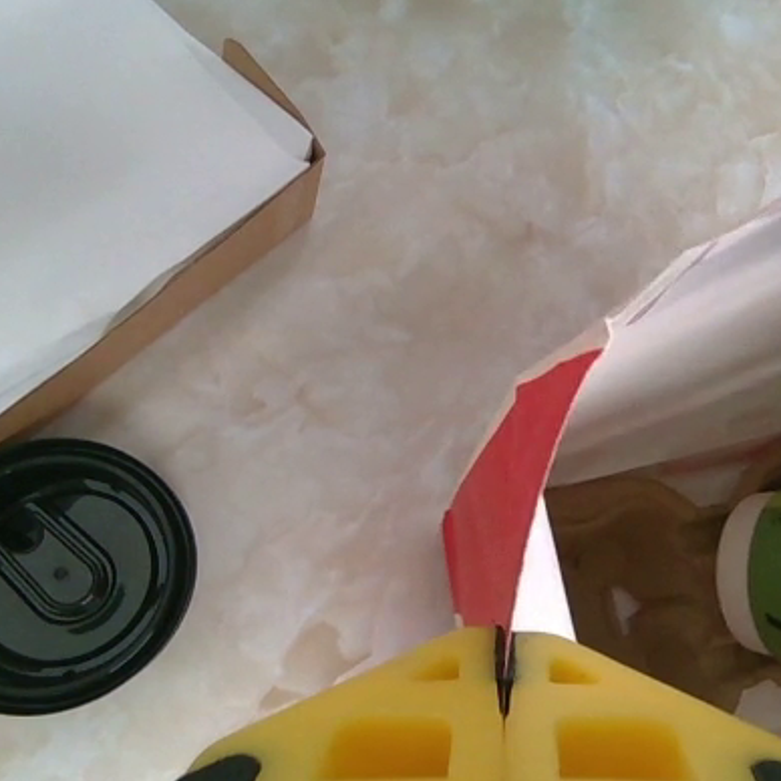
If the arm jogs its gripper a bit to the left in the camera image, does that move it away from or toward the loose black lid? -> toward
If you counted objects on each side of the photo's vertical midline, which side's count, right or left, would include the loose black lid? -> left
